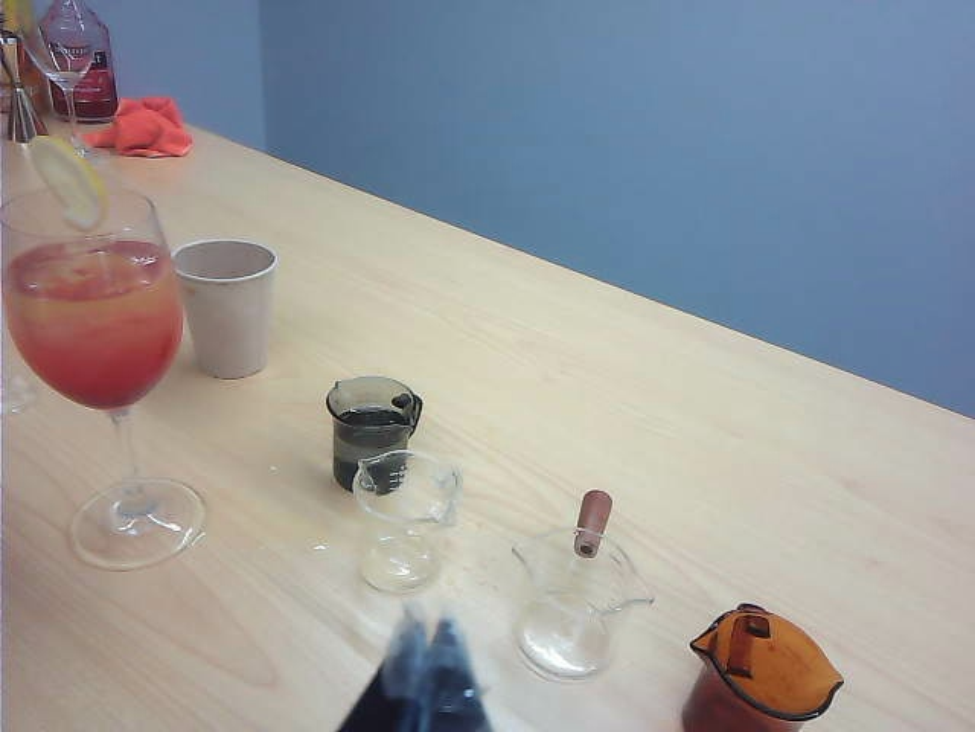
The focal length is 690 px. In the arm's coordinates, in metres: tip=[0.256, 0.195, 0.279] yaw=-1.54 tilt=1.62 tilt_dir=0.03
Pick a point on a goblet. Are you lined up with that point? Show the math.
Goblet: at (93, 330)
Where the gripper would land if lowered straight down: below the image
Offset right in the image ≈ -0.168 m
Offset up in the image ≈ 0.218 m
Image right, in the arm's axes = (cos(yaw), sin(yaw)) = (cos(-1.54), sin(-1.54)) = (0.031, -1.000)
Image up, in the arm's axes = (-sin(yaw), cos(yaw)) = (1.000, 0.031)
Move = offset right × image right + offset up × image up = -0.168 × (0.031, -1.000) + 0.218 × (1.000, 0.031) = (0.213, 0.175) m
New position = tip + move = (0.256, 0.195) + (0.213, 0.175) = (0.469, 0.370) m
Distance to move = √(0.213² + 0.175²) = 0.276 m
Lined up (within 0.02 m)? 0.276 ≥ 0.02, so no
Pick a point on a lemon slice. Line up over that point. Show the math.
Lemon slice: at (67, 180)
Where the gripper would land if lowered straight down: below the image
Offset right in the image ≈ -0.199 m
Offset up in the image ≈ 0.267 m
Image right, in the arm's axes = (cos(yaw), sin(yaw)) = (cos(-1.54), sin(-1.54)) = (0.031, -1.000)
Image up, in the arm's axes = (-sin(yaw), cos(yaw)) = (1.000, 0.031)
Move = offset right × image right + offset up × image up = -0.199 × (0.031, -1.000) + 0.267 × (1.000, 0.031) = (0.261, 0.207) m
New position = tip + move = (0.256, 0.195) + (0.261, 0.207) = (0.517, 0.402) m
Distance to move = √(0.261² + 0.207²) = 0.333 m
Lined up before moving (within 0.02 m)? 0.333 ≥ 0.02, so no
